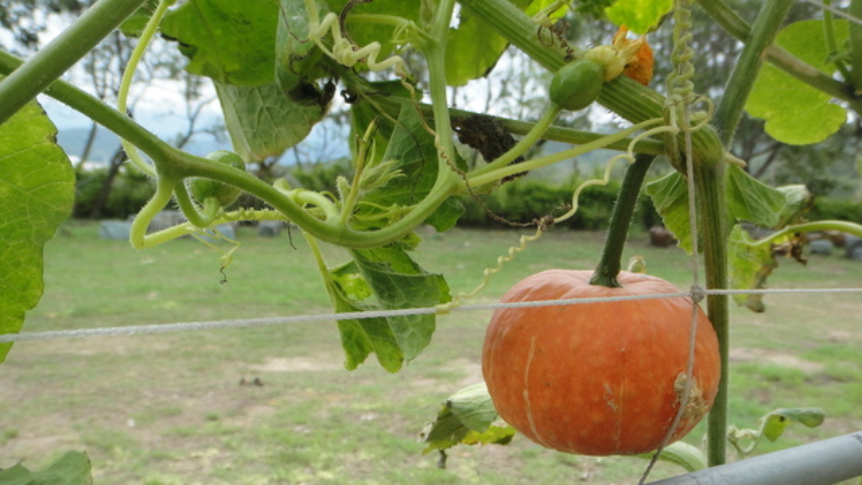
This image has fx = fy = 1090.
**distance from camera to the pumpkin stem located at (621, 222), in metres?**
0.686 m

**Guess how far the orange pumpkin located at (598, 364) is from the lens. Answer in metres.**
0.640 m

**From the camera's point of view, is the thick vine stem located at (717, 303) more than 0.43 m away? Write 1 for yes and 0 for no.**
1

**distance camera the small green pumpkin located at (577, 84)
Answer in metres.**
0.585 m

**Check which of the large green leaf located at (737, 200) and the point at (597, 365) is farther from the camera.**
the large green leaf located at (737, 200)

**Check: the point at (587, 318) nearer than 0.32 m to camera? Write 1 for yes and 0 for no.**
0

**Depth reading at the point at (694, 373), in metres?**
0.646 m

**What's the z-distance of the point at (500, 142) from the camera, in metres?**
0.655 m

